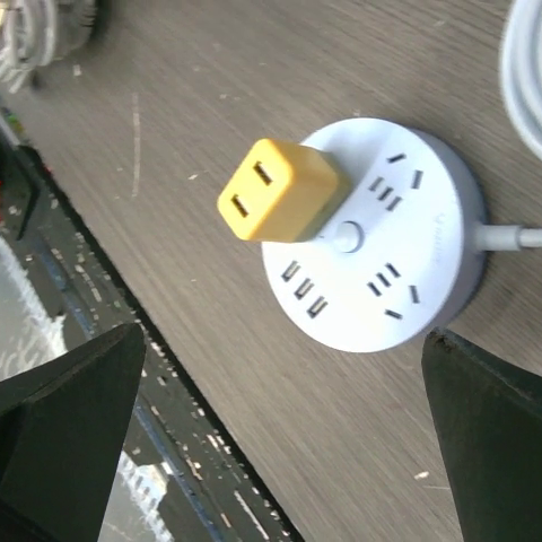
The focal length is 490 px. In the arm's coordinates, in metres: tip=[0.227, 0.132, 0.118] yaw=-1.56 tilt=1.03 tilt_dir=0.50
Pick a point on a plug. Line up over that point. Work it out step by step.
Plug: at (286, 191)
Spot straight below the gripper: (397, 315)
Error right in the image ≈ -0.026 m
Error up in the image ≈ 0.051 m
Image right, in the arm's axes = (cos(yaw), sin(yaw)) = (cos(-1.56), sin(-1.56)) = (0.011, -1.000)
Image up, in the arm's axes = (-sin(yaw), cos(yaw)) = (1.000, 0.011)
Move = error right · image right + error up · image up = -0.026 · (0.011, -1.000) + 0.051 · (1.000, 0.011) = (0.051, 0.027) m
New position = tip + move = (0.227, 0.132) + (0.051, 0.027) = (0.278, 0.159) m
Length of the move = √(0.051² + 0.027²) = 0.058 m
Lined up before the move (within 0.02 m)? 0.058 ≥ 0.02, so no
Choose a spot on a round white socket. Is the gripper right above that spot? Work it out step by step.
Round white socket: at (373, 282)
Spot straight below the gripper: (397, 315)
Error right in the image ≈ -0.012 m
Error up in the image ≈ 0.014 m
Image right, in the arm's axes = (cos(yaw), sin(yaw)) = (cos(-1.56), sin(-1.56)) = (0.011, -1.000)
Image up, in the arm's axes = (-sin(yaw), cos(yaw)) = (1.000, 0.011)
Move = error right · image right + error up · image up = -0.012 · (0.011, -1.000) + 0.014 · (1.000, 0.011) = (0.014, 0.012) m
New position = tip + move = (0.227, 0.132) + (0.014, 0.012) = (0.241, 0.144) m
Length of the move = √(0.014² + 0.012²) = 0.018 m
Lined up (within 0.02 m)? 0.018 < 0.02, so yes
